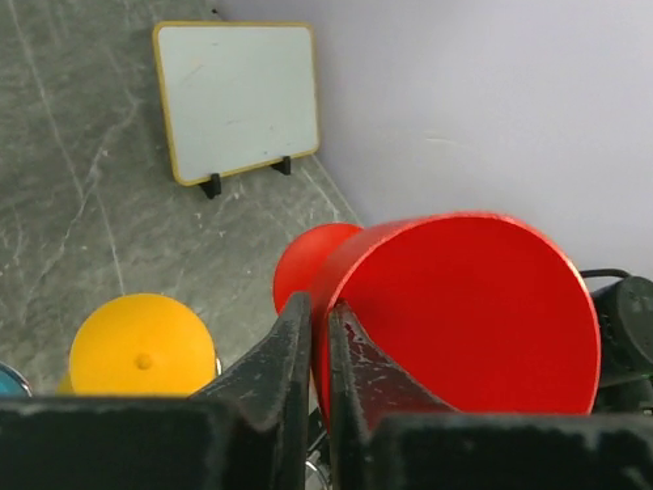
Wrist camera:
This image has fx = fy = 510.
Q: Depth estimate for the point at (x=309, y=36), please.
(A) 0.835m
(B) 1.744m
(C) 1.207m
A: A
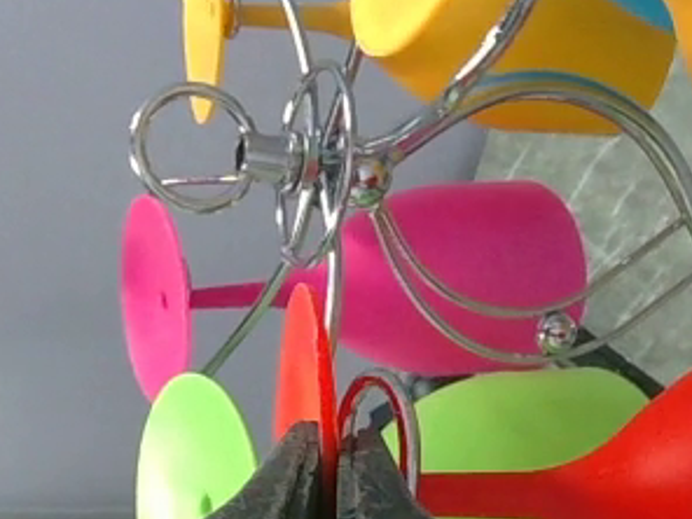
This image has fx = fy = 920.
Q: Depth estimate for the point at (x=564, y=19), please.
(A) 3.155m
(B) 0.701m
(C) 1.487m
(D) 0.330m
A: D
